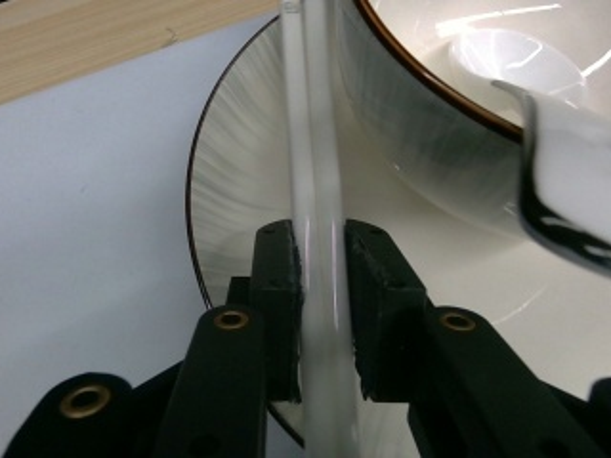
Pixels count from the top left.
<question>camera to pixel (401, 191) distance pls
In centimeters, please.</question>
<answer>14.0 centimeters</answer>
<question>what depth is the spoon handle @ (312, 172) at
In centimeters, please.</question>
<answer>10.7 centimeters</answer>
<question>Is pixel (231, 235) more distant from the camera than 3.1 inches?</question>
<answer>yes</answer>
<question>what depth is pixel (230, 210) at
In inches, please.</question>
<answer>4.8 inches</answer>
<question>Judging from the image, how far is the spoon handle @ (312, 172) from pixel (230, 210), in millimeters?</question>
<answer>29 millimeters</answer>
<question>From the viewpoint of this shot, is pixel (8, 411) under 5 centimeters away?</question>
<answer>no</answer>
